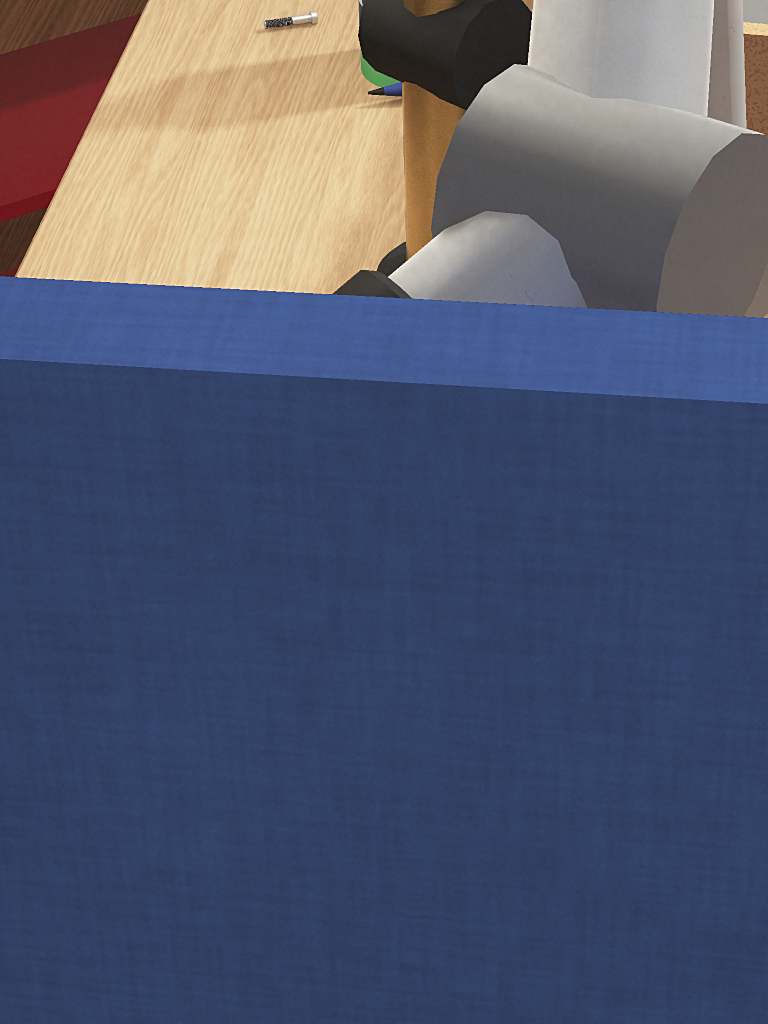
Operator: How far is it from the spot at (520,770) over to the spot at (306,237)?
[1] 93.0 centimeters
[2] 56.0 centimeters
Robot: 1
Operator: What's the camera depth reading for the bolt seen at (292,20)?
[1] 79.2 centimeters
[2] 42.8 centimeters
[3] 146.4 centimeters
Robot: 3
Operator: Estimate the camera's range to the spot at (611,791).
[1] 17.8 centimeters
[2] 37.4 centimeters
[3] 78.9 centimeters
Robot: 2
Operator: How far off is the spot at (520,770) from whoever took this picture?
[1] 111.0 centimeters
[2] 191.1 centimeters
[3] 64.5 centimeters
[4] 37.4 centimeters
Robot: 4
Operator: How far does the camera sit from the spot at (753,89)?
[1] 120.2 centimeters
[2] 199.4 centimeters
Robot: 1
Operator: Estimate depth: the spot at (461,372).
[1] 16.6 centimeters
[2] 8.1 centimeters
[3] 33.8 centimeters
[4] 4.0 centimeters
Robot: 3
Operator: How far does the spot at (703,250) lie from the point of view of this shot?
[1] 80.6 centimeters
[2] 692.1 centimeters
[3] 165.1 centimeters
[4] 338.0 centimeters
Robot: 1
